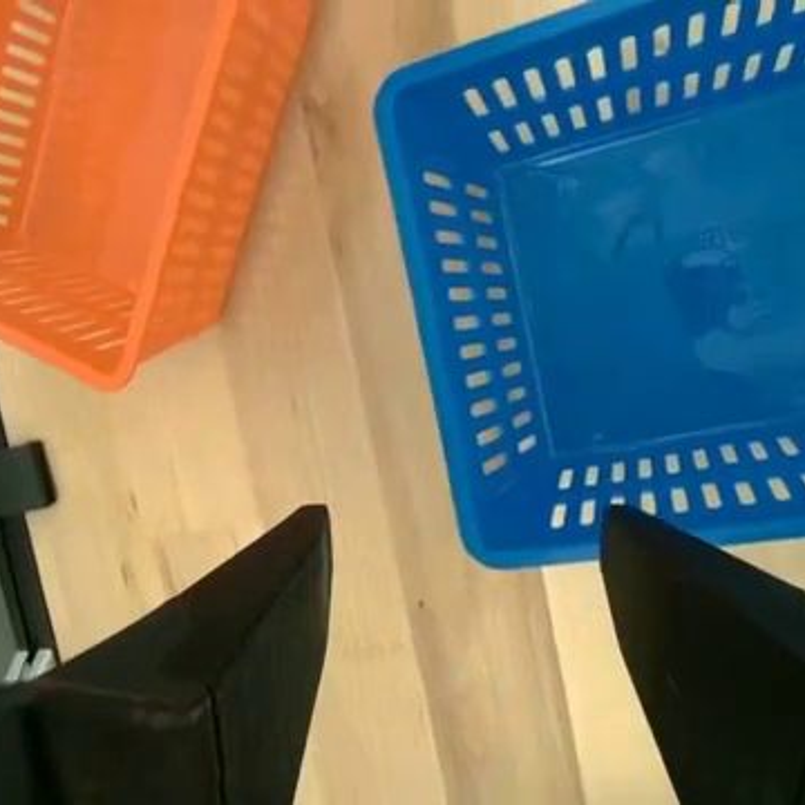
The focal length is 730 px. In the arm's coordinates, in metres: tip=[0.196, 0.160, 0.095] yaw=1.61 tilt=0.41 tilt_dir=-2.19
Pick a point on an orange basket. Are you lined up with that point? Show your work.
Orange basket: pixel (63, 126)
Spot straight below the gripper: (566, 430)
Gap right in the image ≈ -0.176 m
Gap up in the image ≈ 0.100 m
Image right, in the arm's axes = (cos(yaw), sin(yaw)) = (cos(1.61), sin(1.61)) = (-0.039, 0.999)
Image up, in the arm's axes = (-sin(yaw), cos(yaw)) = (-0.999, -0.039)
Move = gap right · image right + gap up · image up = -0.176 · (-0.039, 0.999) + 0.100 · (-0.999, -0.039) = (-0.093, -0.180) m
Target = tip + move = (0.196, 0.160) + (-0.093, -0.180) = (0.103, -0.020) m
Length of the move = √((-0.093)² + (-0.180)²) = 0.203 m
Lined up (within 0.02 m)? 0.203 ≥ 0.02, so no
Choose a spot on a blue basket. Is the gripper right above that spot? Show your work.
Blue basket: pixel (763, 211)
Spot straight below the gripper: (566, 430)
Gap right in the image ≈ 0.049 m
Gap up in the image ≈ 0.060 m
Image right, in the arm's axes = (cos(yaw), sin(yaw)) = (cos(1.61), sin(1.61)) = (-0.039, 0.999)
Image up, in the arm's axes = (-sin(yaw), cos(yaw)) = (-0.999, -0.039)
Move = gap right · image right + gap up · image up = 0.049 · (-0.039, 0.999) + 0.060 · (-0.999, -0.039) = (-0.062, 0.047) m
Target = tip + move = (0.196, 0.160) + (-0.062, 0.047) = (0.134, 0.207) m
Length of the move = √((-0.062)² + 0.047²) = 0.078 m
Lined up (within 0.02 m)? 0.078 ≥ 0.02, so no
